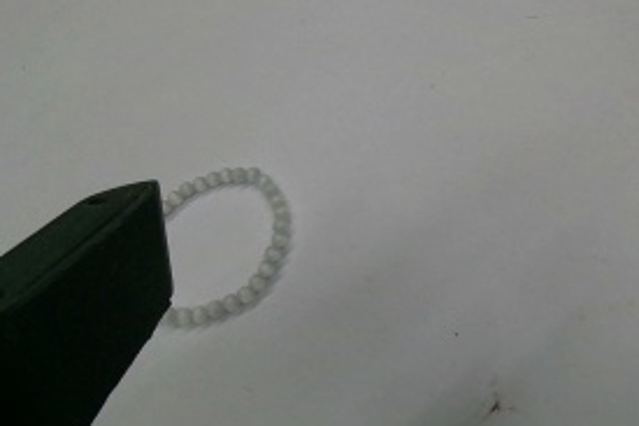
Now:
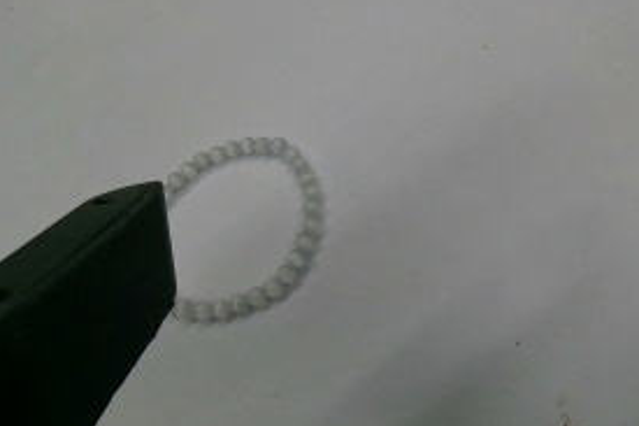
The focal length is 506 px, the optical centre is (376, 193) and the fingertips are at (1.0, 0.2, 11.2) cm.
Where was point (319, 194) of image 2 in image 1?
[288, 214]
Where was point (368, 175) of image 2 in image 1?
[330, 197]
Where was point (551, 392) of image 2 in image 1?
[484, 374]
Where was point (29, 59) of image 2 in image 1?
[36, 110]
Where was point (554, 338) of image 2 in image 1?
[493, 330]
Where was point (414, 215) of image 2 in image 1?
[370, 229]
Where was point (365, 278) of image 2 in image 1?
[327, 283]
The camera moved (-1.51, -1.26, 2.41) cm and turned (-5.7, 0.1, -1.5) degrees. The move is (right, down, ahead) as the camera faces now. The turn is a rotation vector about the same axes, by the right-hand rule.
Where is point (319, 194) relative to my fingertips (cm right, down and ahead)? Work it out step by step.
In image 1: (288, 214)
Lens distortion: small
With the camera's turn undone = (288, 214) rotated by (5.7, -0.1, 1.5) degrees = (287, 161)
Disparity in y = 161 - 194 = -33 px
Pixels from centre = 161 - 193 = -32 px
Depth = (focal length * move down - pixels from centre * move ahead) / disparity = (506 * (-1.26) - (-32) * 2.41) / (-33) = (-637.56 - (-77.12)) / (-33) = -560.44 / (-33) = 17.0 cm
Right of the camera = (x - centre x) * depth / focal length = (319 - 376) * 17.0 / 506 = -1.9 cm
Down from the camera = (y - centre y) * depth / focal length = (194 - 193) * 17.0 / 506 = 0.0 cm
Offset = (right, down, depth) - fingertips = (-1.9, 0.0, 17.0) - (1.0, 0.2, 11.2) = (-2.9, -0.2, 5.8) cm
If I closed now, would that point be between the fingertips? no
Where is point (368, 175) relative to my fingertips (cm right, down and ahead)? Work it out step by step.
In image 1: (330, 197)
Lens distortion: small
With the camera's turn undone = (330, 197) rotated by (5.7, -0.1, 1.5) degrees = (329, 145)
Disparity in x = 329 - 368 = -39 px
Pixels from centre = 329 - 376 = -47 px
Depth = (focal length * move right - pixels from centre * move ahead) / disparity = (506 * (-1.51) - (-47) * 2.41) / (-39) = (-764.06 - (-113.27)) / (-39) = -650.79 / (-39) = 16.7 cm
Right of the camera = (x - centre x) * depth / focal length = (368 - 376) * 16.7 / 506 = -0.3 cm
Down from the camera = (y - centre y) * depth / focal length = (175 - 193) * 16.7 / 506 = -0.6 cm
Offset = (right, down, depth) - fingertips = (-0.3, -0.6, 16.7) - (1.0, 0.2, 11.2) = (-1.3, -0.8, 5.5) cm
If I closed now, would that point be between the fingertips? no
